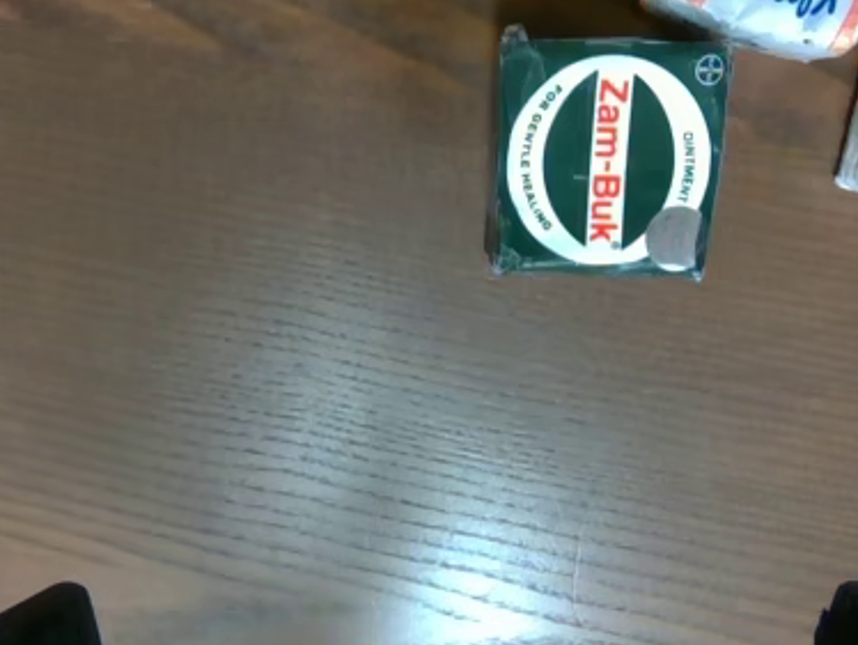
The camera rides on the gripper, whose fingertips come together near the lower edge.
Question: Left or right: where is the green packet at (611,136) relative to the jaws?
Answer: Right, as far as I can tell.

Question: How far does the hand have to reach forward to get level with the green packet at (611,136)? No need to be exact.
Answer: Looks like 0.14 m.

